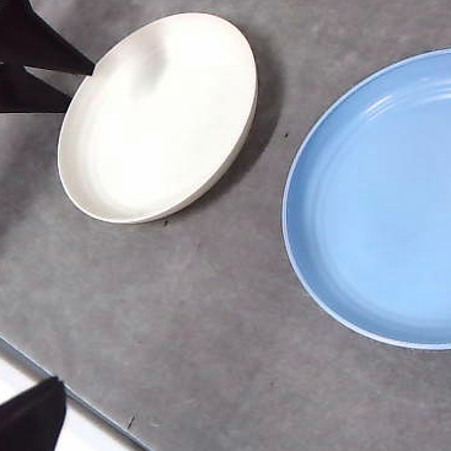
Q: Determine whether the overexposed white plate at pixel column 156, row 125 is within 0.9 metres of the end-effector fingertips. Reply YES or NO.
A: YES
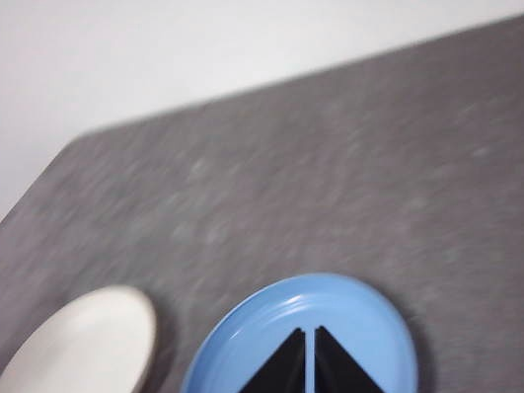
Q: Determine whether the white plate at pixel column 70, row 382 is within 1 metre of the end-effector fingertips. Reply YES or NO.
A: YES
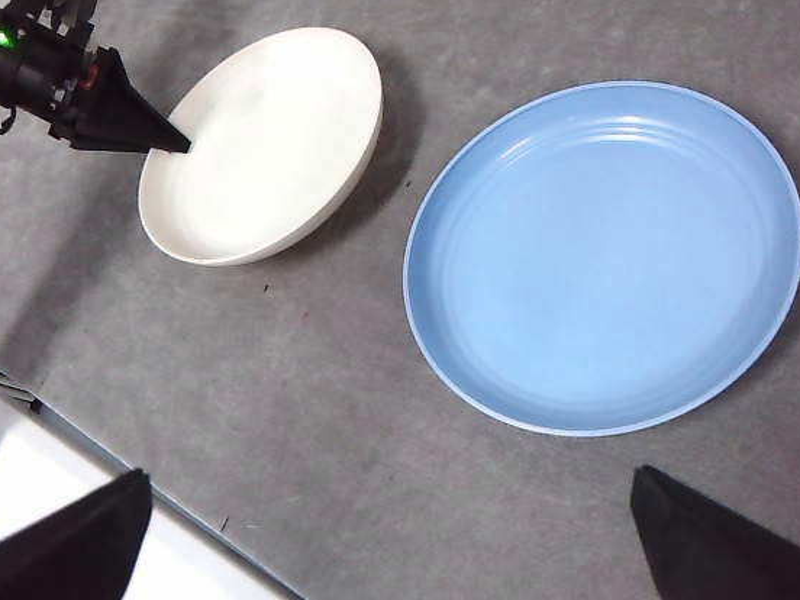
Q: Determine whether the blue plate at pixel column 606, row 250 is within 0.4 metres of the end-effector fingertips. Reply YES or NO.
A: YES
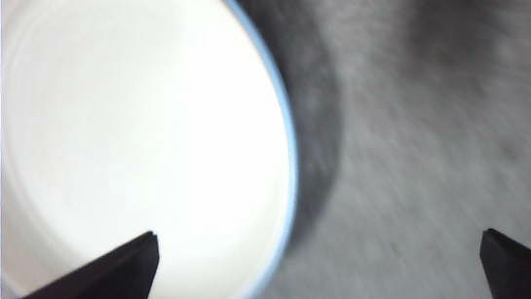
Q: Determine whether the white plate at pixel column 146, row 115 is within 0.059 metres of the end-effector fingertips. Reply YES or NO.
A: NO
